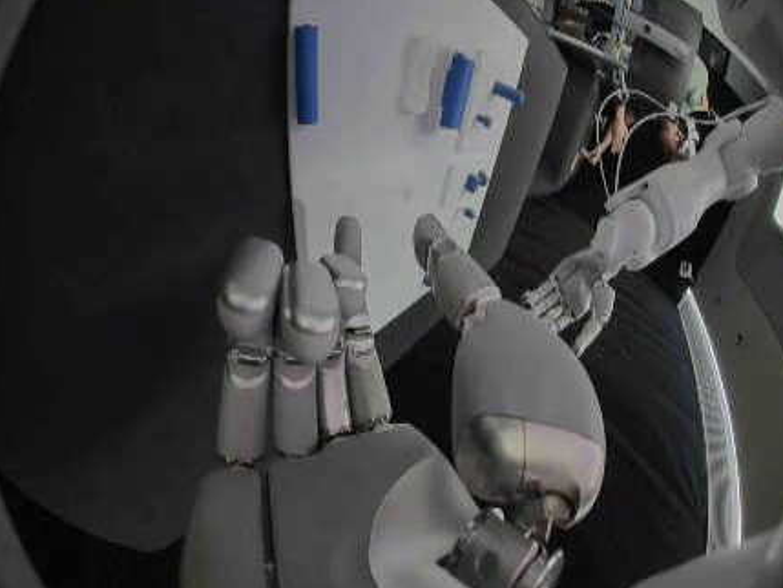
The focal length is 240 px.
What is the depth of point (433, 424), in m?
0.515
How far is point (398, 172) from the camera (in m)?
0.241
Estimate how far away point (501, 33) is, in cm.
23.0
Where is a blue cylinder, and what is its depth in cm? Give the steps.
Pixel: (459, 77)
Edges: (449, 126), (463, 56)
Size in pixels = √((463 - 449)² + (126 - 56)²) = 71 px
Real size ≈ 5.6 cm
Depth = focal length · real size / size in pixels = 240 · 5.6 / 71 = 18.9 cm
